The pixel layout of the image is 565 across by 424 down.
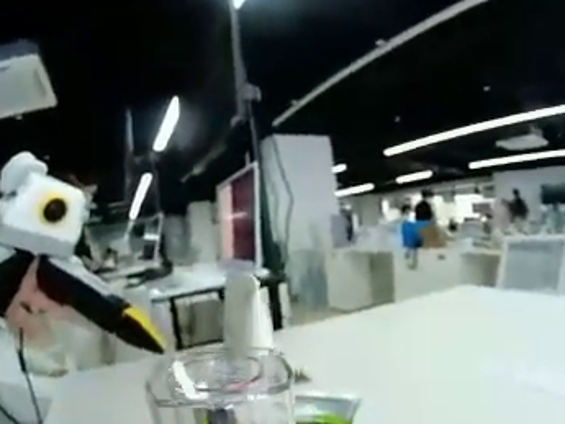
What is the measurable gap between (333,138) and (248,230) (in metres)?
5.135

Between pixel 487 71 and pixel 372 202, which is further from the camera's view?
pixel 372 202

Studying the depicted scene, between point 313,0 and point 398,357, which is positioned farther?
point 313,0

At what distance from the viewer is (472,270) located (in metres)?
2.318

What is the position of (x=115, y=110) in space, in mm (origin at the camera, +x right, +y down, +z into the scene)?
(-1855, -1272, 3575)

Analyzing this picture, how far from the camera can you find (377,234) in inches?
139.29

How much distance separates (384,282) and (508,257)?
2.506m

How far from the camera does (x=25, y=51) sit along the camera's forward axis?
1.783m

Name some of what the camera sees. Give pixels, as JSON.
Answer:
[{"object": "clear cap", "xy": [221, 405]}]

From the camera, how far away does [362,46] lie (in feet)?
10.418

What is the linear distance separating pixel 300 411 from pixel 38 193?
13.76 inches

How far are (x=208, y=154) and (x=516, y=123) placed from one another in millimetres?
5442

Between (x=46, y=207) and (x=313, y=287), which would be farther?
(x=313, y=287)

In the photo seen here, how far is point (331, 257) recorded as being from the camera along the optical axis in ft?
13.290

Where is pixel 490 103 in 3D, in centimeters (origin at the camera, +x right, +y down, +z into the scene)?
(287.3, -166.0, 404.3)

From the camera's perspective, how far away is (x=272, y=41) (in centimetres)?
302.3

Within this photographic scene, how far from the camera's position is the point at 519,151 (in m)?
4.603

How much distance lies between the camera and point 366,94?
4171 mm
